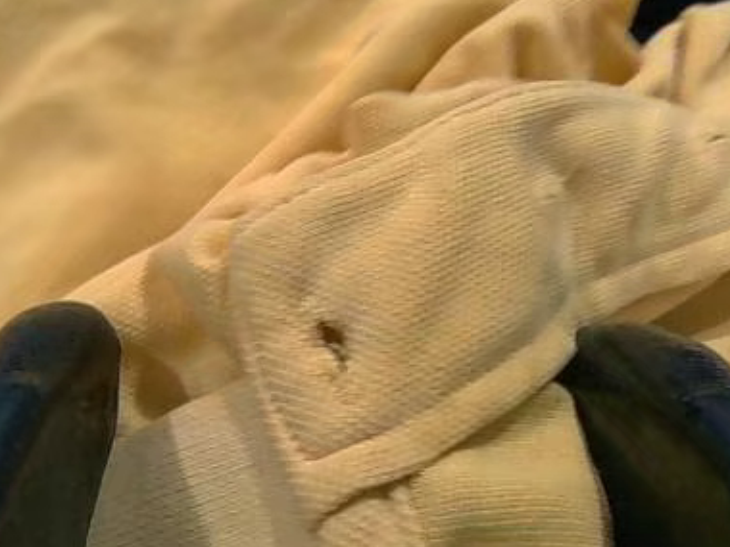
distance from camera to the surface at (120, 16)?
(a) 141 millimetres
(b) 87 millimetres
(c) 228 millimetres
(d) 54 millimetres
a
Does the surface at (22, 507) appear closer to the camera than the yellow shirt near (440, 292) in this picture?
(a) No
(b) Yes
b
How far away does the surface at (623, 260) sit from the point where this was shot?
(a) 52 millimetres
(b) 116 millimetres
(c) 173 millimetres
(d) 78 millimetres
b
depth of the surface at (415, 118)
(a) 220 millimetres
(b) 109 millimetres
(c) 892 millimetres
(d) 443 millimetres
b
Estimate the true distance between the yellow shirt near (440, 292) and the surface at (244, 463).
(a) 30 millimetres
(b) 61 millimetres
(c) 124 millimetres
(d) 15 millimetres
a
